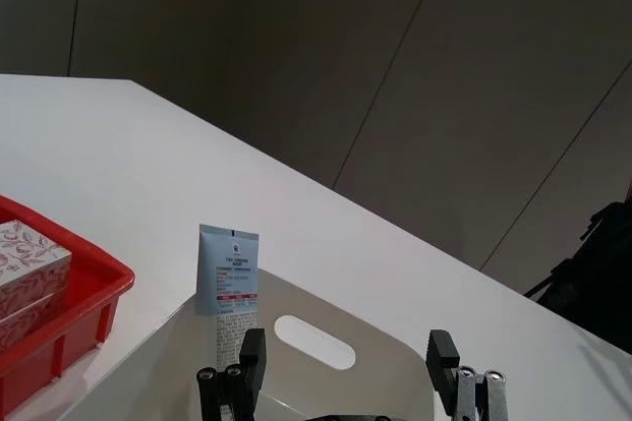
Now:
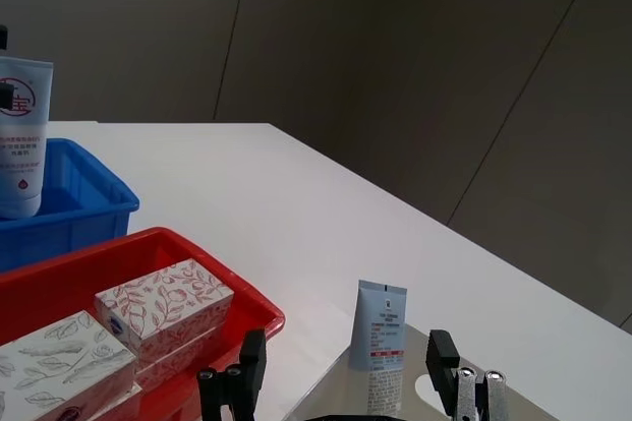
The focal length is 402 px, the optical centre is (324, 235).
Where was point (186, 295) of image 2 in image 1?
[8, 259]
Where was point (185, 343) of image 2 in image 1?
[12, 312]
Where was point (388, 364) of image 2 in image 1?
[238, 307]
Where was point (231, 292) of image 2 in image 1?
[68, 253]
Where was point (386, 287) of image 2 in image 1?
[233, 232]
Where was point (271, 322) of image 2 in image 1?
[118, 281]
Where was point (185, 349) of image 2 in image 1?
[13, 319]
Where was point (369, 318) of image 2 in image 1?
[214, 263]
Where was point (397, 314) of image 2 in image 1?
[247, 259]
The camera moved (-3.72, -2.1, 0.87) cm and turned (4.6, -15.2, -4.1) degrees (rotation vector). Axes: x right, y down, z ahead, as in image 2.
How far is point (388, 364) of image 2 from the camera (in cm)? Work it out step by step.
In image 1: (238, 307)
Lens distortion: small
With the camera's turn undone = (238, 307) rotated by (-4.6, 15.2, 4.1) degrees = (339, 336)
Disparity in x = 339 - 388 = -49 px
Pixels from centre = 339 - 324 = 15 px
Depth = (focal length × move right - pixels from centre × move ahead) / disparity = (402 × (-3.72) - 15 × 0.87) / (-49) = (-1495.44 - 13.05) / (-49) = -1508.49 / (-49) = 30.8 cm
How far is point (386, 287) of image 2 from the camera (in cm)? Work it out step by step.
In image 1: (233, 232)
Lens distortion: small
With the camera's turn undone = (233, 232) rotated by (-4.6, 15.2, 4.1) degrees = (340, 262)
Disparity in x = 340 - 386 = -46 px
Pixels from centre = 340 - 324 = 16 px
Depth = (focal length × move right - pixels from centre × move ahead) / disparity = (402 × (-3.72) - 16 × 0.87) / (-46) = (-1495.44 - 13.92) / (-46) = -1509.36 / (-46) = 32.8 cm
